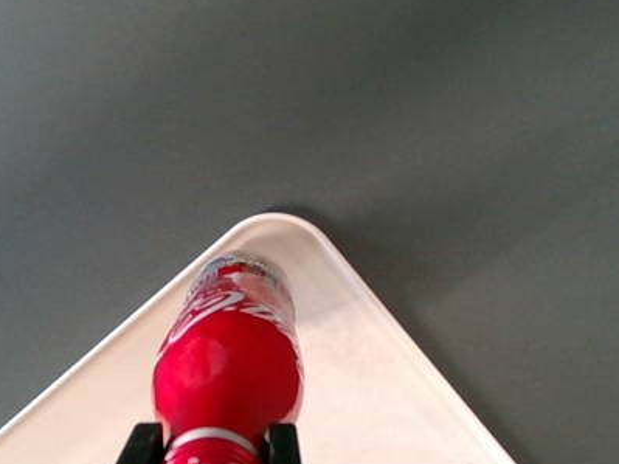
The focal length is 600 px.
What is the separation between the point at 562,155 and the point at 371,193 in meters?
0.090

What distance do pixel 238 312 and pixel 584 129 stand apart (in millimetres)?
204

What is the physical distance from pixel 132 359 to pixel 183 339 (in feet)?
0.548

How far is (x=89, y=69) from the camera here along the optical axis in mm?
306

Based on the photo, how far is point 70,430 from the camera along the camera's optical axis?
0.325m

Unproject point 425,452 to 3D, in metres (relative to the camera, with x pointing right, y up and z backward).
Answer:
(0.059, -0.114, -0.312)

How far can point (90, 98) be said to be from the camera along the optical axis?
308 mm

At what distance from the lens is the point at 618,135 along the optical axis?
0.294 meters

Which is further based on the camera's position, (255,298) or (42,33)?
(42,33)

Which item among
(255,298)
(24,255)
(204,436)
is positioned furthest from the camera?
(24,255)

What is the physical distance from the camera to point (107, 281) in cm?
31.8

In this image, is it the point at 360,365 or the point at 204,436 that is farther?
the point at 360,365

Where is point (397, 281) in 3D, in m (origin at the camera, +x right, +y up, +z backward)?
(0.044, -0.025, -0.307)

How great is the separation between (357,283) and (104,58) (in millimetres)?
175

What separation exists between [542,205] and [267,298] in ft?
0.541

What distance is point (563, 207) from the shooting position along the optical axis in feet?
0.981

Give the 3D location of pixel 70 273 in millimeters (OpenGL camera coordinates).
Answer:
(-132, -23, -319)

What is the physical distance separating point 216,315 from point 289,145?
0.491 ft

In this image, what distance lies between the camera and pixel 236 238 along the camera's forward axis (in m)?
0.306

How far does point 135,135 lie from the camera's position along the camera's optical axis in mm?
309

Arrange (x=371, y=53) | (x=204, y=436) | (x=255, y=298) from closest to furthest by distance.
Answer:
(x=204, y=436), (x=255, y=298), (x=371, y=53)

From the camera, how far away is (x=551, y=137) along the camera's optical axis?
296mm

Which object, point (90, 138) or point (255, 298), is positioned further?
point (90, 138)
